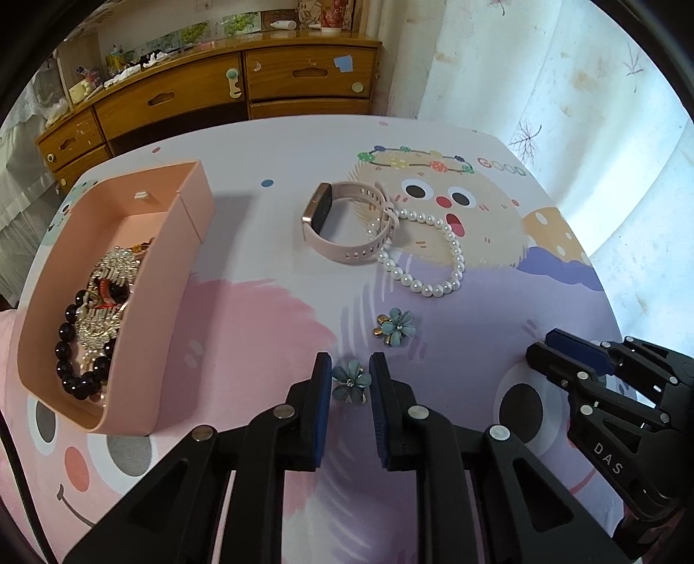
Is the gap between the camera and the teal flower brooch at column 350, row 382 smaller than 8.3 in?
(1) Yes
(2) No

(1) Yes

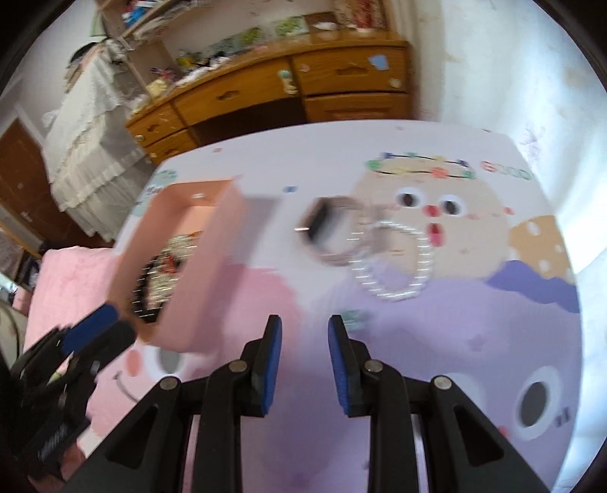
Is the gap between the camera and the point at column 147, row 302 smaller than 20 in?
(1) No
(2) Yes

(2) Yes

